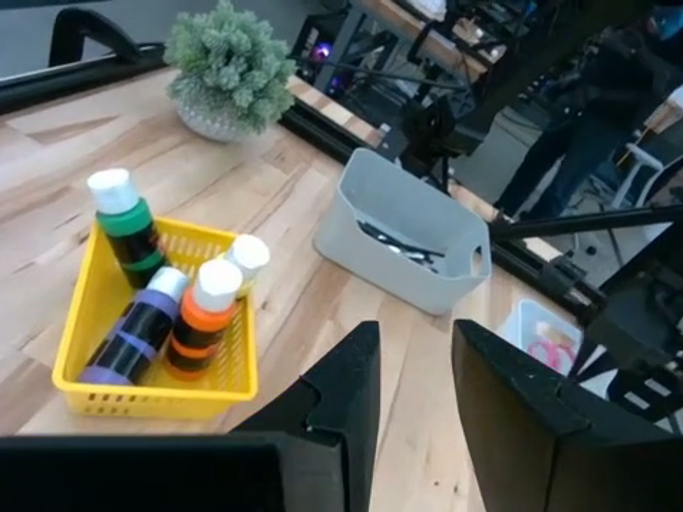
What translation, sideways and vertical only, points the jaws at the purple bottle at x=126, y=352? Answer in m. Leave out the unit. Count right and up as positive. -0.17, -0.10
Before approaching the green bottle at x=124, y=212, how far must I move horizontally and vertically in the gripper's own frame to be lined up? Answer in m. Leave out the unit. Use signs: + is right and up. -0.19, -0.02
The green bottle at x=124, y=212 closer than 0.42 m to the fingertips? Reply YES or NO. YES
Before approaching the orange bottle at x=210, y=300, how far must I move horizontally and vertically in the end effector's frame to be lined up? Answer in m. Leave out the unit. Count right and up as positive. -0.12, -0.07
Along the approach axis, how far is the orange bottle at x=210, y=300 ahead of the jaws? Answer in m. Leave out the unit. 0.17
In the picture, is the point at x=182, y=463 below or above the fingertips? below
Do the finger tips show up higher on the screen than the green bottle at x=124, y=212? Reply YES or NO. NO
